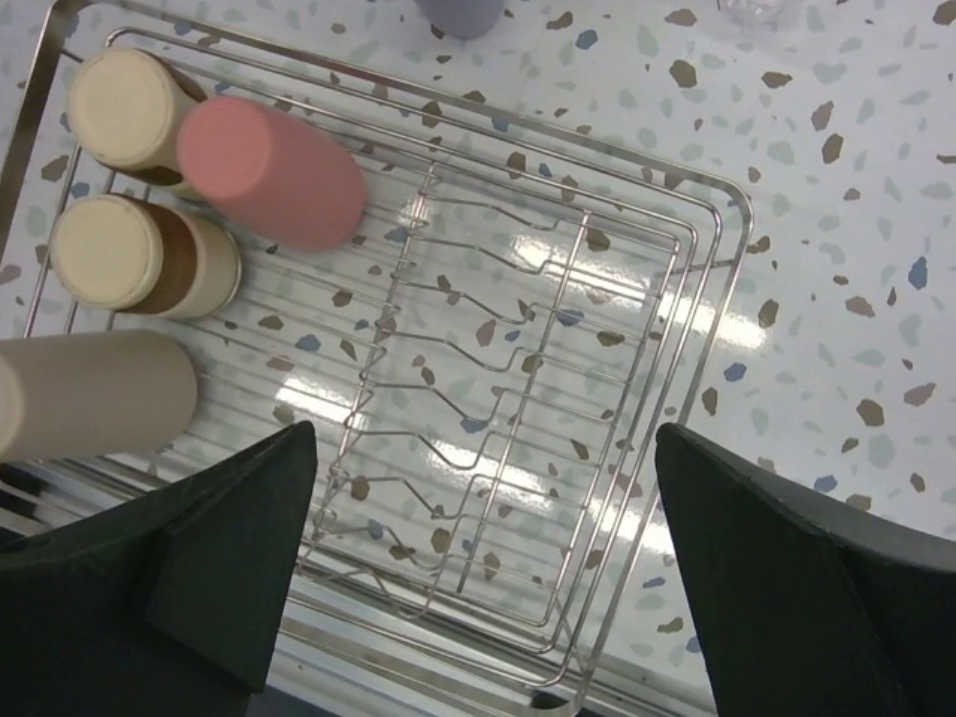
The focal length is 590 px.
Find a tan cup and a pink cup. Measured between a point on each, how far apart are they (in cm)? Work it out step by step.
Tan cup: pixel (114, 392), depth ≈ 33.8 cm
Pink cup: pixel (274, 172), depth ≈ 29.7 cm
Offset across the image ≈ 15.7 cm
Depth offset = 33.8 − 29.7 = 4.1 cm
Distance = √(offset across the image² + depth offset²) = √(15.7² + 4.1²) = 16.2 cm
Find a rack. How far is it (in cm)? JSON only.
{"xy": [486, 357], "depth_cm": 42.1}
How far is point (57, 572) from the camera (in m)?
0.061
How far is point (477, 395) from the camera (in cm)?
42.3
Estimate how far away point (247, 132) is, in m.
0.289
